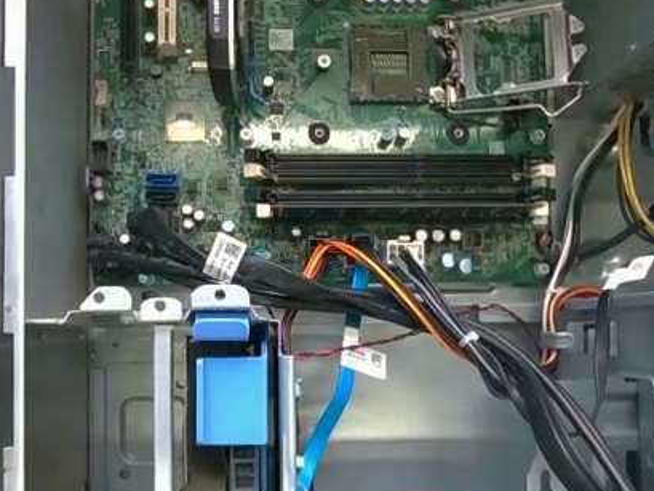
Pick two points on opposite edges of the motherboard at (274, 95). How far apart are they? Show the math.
Physical span: about 23.8 cm
Edges: (92, 93), (550, 99)
Span in the image = sqrt((550 - 92)^2 + (99 - 93)^2) = 458 px
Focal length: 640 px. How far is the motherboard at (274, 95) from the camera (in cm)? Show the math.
Depth = focal length * physical span / span in the image = 640 * 23.8 / 458 = 33.3 cm
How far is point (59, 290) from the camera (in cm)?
26.4
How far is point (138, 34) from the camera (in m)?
0.33
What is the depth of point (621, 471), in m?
0.24
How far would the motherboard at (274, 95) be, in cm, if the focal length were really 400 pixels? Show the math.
Depth = focal length * physical span / span in the image = 400 * 23.8 / 458 = 20.8 cm
